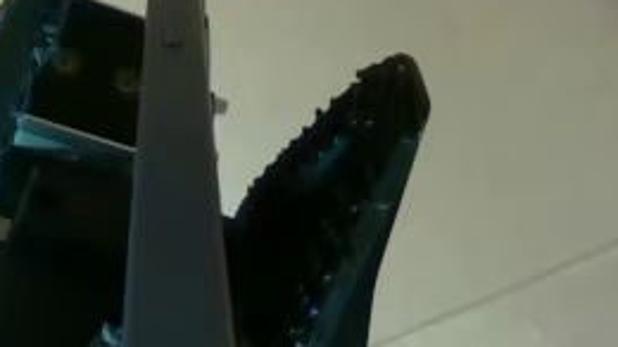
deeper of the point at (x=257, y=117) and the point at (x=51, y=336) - the point at (x=257, y=117)
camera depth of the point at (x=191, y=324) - 72 millimetres
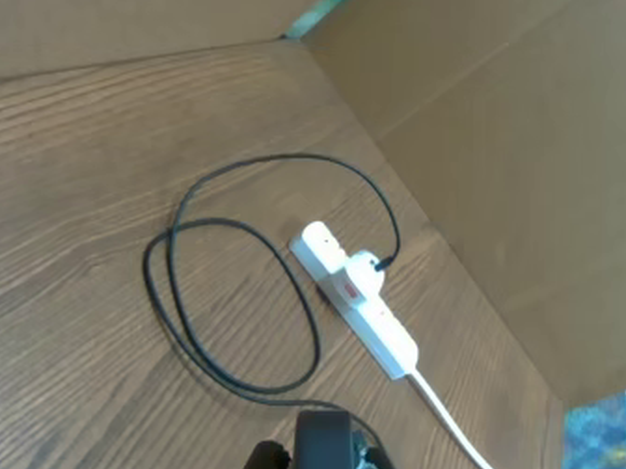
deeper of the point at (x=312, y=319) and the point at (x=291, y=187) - the point at (x=291, y=187)
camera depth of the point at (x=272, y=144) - 785 millimetres
